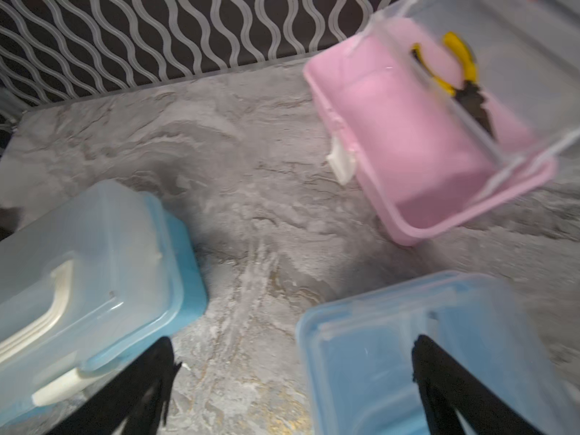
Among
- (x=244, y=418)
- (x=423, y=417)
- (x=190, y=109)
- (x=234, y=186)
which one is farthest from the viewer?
(x=190, y=109)

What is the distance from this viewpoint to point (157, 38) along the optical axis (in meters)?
0.460

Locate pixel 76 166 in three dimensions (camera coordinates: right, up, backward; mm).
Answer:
(-424, 95, -494)

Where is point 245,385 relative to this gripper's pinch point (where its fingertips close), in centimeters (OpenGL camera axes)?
(-5.2, -12.5, -18.1)

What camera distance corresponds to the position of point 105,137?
0.507 metres

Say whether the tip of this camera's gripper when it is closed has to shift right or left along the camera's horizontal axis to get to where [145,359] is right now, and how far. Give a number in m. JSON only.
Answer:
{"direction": "left", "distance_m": 0.051}

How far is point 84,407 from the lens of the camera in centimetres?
6.5

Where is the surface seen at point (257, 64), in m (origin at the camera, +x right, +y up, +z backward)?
(-0.064, 0.286, -0.485)

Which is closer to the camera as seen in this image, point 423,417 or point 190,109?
point 423,417

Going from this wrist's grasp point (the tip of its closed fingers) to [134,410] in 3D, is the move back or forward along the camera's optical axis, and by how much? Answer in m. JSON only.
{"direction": "back", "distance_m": 0.020}

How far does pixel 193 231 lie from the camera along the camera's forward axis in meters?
0.370

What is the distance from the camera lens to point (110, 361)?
0.273 m

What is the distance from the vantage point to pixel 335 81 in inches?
15.98

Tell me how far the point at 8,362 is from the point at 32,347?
0.020m

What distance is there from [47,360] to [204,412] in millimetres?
159

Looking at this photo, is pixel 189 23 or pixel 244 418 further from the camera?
pixel 189 23

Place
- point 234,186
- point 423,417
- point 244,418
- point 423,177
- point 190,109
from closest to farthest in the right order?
point 423,417
point 244,418
point 423,177
point 234,186
point 190,109

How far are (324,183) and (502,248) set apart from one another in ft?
0.716

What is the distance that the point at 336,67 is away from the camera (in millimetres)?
394

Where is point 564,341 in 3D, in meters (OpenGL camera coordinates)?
(0.259, -0.109, -0.225)

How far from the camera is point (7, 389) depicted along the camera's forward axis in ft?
0.789

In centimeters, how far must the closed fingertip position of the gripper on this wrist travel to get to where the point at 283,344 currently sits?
20.6

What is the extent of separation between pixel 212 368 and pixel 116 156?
1.357 ft

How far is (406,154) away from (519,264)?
0.172 metres

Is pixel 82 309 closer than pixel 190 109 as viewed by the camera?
Yes

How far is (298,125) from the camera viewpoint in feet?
1.306

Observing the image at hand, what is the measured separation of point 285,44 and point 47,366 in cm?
54.3
